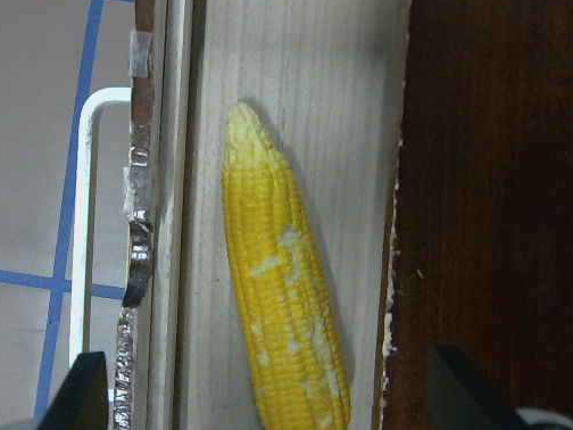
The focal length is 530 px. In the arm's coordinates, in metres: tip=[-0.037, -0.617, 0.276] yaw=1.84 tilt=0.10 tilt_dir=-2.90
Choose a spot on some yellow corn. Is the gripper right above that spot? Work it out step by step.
Yellow corn: pixel (281, 291)
Going straight down, the gripper lands at: (246, 282)
Error right in the image ≈ 0.019 m
Error up in the image ≈ -0.004 m
Image right, in the arm's axes = (cos(yaw), sin(yaw)) = (cos(1.84), sin(1.84)) = (-0.266, 0.964)
Image up, in the arm's axes = (-sin(yaw), cos(yaw)) = (-0.964, -0.266)
Move = error right · image right + error up · image up = 0.019 · (-0.266, 0.964) + (-0.004) · (-0.964, -0.266) = (-0.001, 0.019) m
Target = tip + move = (-0.037, -0.617) + (-0.001, 0.019) = (-0.038, -0.598) m
Distance to move = √((-0.001)² + 0.019²) = 0.019 m
Lined up (within 0.02 m)? 0.019 < 0.02, so yes
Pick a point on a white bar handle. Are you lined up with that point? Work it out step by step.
White bar handle: pixel (104, 98)
Going straight down, the gripper lands at: (246, 282)
Error right in the image ≈ -0.079 m
Error up in the image ≈ 0.101 m
Image right, in the arm's axes = (cos(yaw), sin(yaw)) = (cos(1.84), sin(1.84)) = (-0.266, 0.964)
Image up, in the arm's axes = (-sin(yaw), cos(yaw)) = (-0.964, -0.266)
Move = error right · image right + error up · image up = -0.079 · (-0.266, 0.964) + 0.101 · (-0.964, -0.266) = (-0.076, -0.103) m
Target = tip + move = (-0.037, -0.617) + (-0.076, -0.103) = (-0.113, -0.720) m
Distance to move = √((-0.076)² + (-0.103)²) = 0.128 m
Lined up (within 0.02 m)? 0.128 ≥ 0.02, so no
